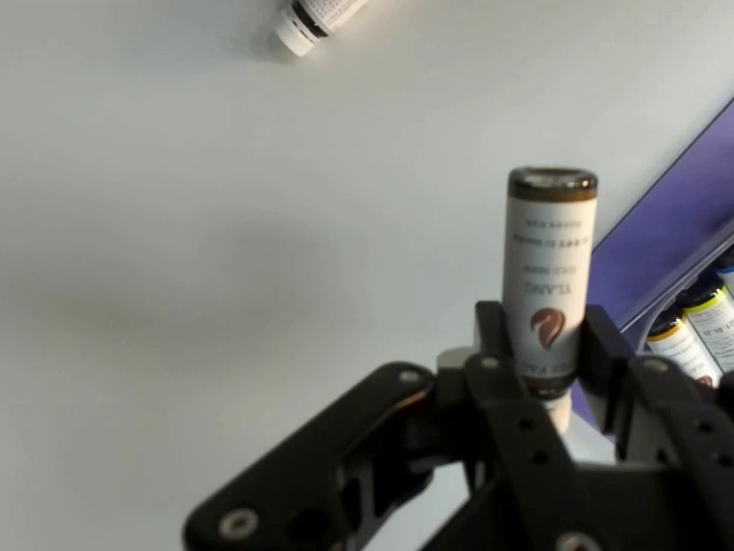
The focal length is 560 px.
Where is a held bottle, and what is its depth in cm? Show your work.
Pixel: (548, 259)
Endpoints: (503, 292), (586, 299)
Size in the image = sqrt((586 - 503)^2 + (299 - 292)^2) = 83 px
True size: about 2.3 cm
Distance from the camera = focal length * true size / size in the image = 560 * 2.3 / 83 = 15.5 cm
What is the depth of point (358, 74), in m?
0.298
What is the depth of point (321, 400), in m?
0.356
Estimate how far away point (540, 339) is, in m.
0.152
